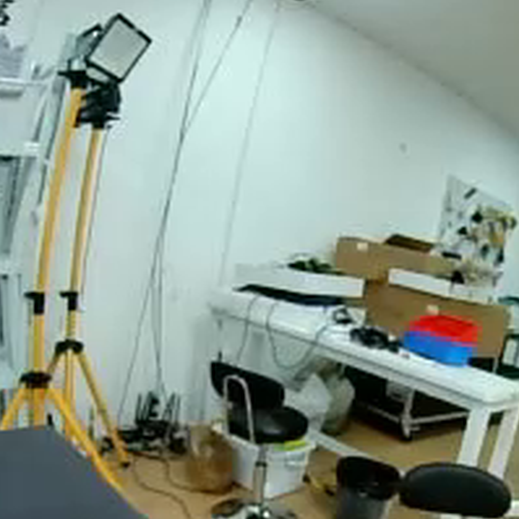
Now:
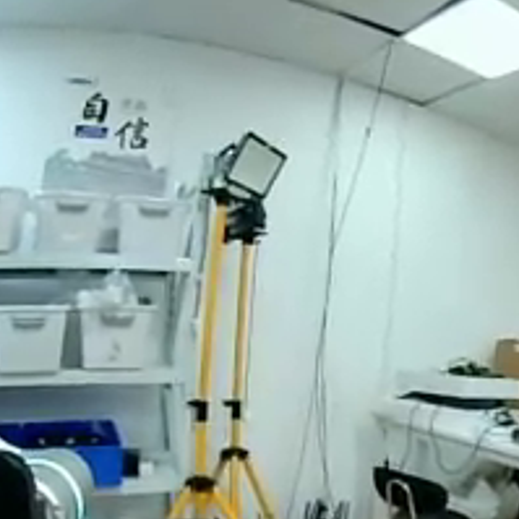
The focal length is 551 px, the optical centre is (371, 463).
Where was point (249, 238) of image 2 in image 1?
[100, 123]
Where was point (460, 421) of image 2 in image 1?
[298, 316]
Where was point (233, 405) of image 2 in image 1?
[70, 296]
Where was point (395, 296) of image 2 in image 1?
[240, 186]
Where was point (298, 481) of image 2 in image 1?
[131, 373]
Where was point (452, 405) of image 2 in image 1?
[291, 300]
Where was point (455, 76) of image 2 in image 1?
out of view
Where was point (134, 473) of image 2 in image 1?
out of view
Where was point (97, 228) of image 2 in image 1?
out of view
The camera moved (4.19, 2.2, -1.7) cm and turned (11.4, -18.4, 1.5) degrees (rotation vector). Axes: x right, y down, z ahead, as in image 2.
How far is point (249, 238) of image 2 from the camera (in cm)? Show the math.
In image 1: (100, 123)
Lens distortion: too large to triangulate
Estimated depth: about 200.1 cm
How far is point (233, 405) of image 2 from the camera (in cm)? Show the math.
In image 1: (70, 296)
Lens distortion: too large to triangulate
Estimated depth: about 217.7 cm
